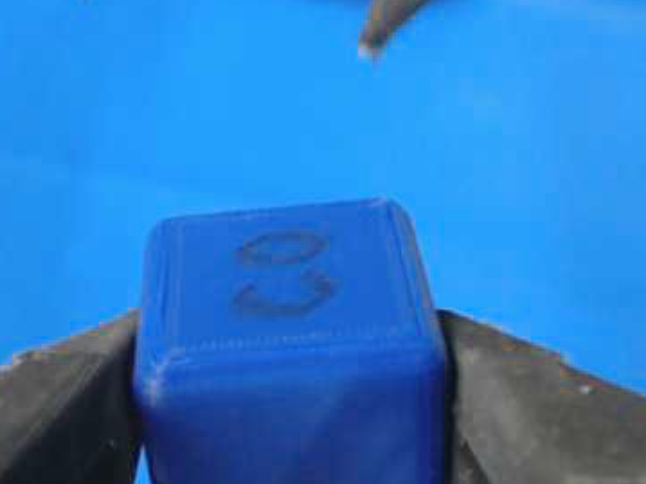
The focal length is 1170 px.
the spot at x=349, y=170 distance to camera (m): 0.562
additional distance the spot at x=547, y=0 beyond the spot at x=384, y=339 (m): 0.537
farthest of the spot at x=132, y=270 and the spot at x=170, y=54: spot at x=170, y=54
the spot at x=384, y=339 to the spot at x=170, y=54 dist (m): 0.484
the spot at x=150, y=27 depth value (m): 0.601
line length the spot at x=150, y=27 to the spot at x=349, y=170 (m): 0.132
depth to the spot at x=522, y=369 (m): 0.123
